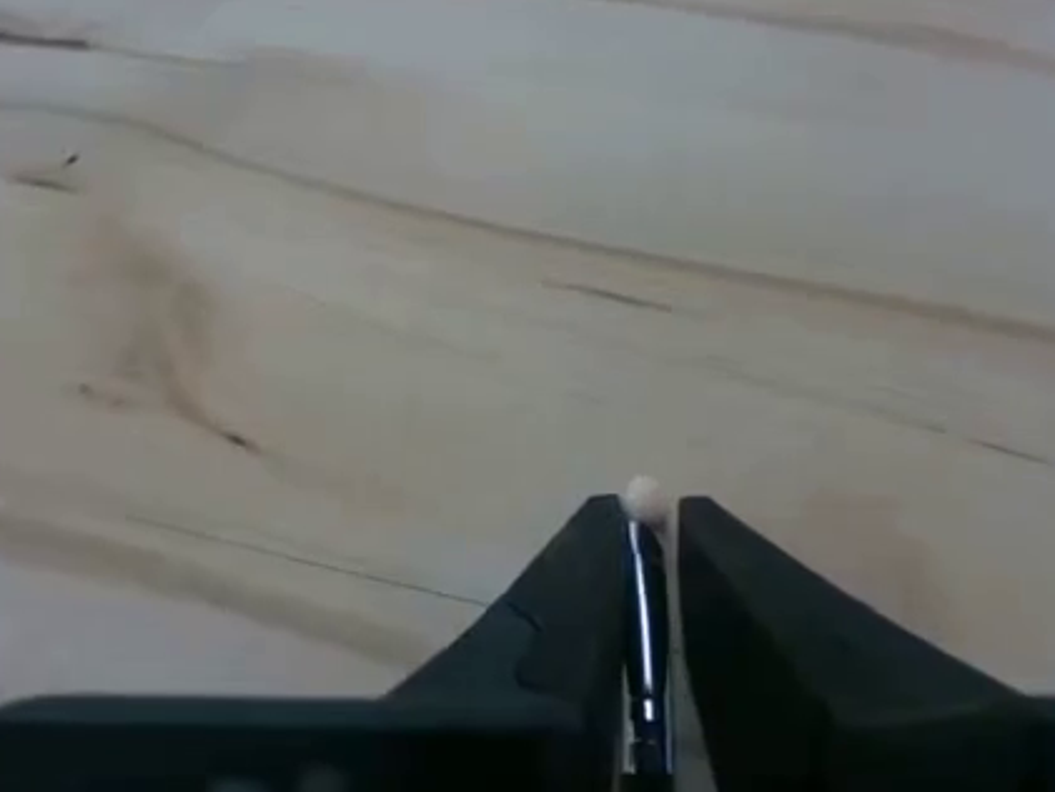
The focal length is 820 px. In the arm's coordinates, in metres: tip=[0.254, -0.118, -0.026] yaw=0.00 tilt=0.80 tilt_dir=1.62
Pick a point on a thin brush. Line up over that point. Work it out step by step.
Thin brush: pixel (642, 622)
Spot straight below the gripper: (645, 524)
Error right in the picture: about -0.001 m
Error up in the picture: about -0.013 m
Picture right, in the arm's axes = (cos(yaw), sin(yaw)) = (cos(0.00), sin(0.00)) = (1.000, 0.000)
Picture up, in the arm's axes = (-sin(yaw), cos(yaw)) = (0.000, 1.000)
Move = error right * picture right + error up * picture up = -0.001 * (1.000, 0.000) + (-0.013) * (0.000, 1.000) = (-0.001, -0.013) m
Target = tip + move = (0.254, -0.118) + (-0.001, -0.013) = (0.253, -0.131) m
Length of the move = sqrt((-0.001)^2 + (-0.013)^2) = 0.013 m
Lined up already (within 0.02 m)? 0.013 < 0.02, so yes
